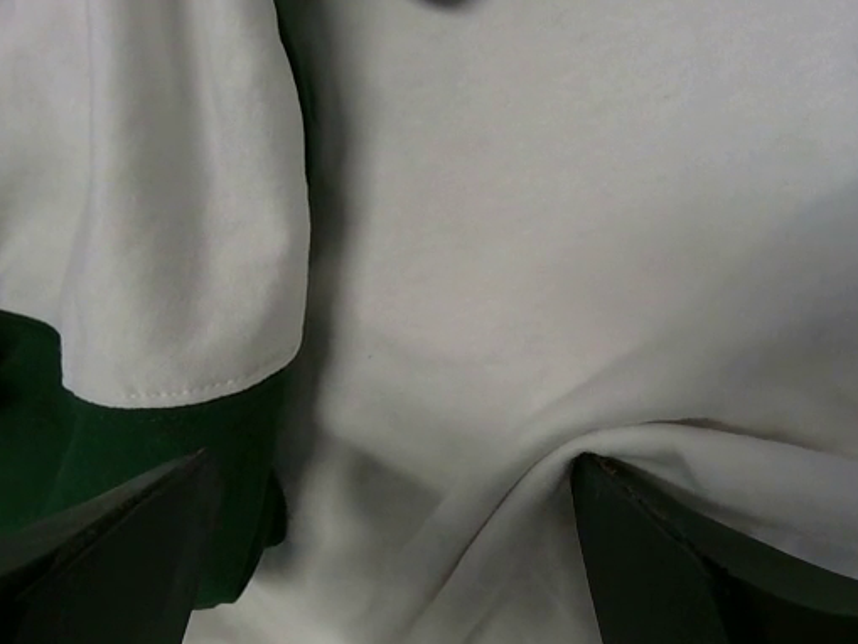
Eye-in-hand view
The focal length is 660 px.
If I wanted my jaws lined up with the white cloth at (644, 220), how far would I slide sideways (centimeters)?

4.9 cm right

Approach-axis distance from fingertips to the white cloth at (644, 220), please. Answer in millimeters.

27 mm

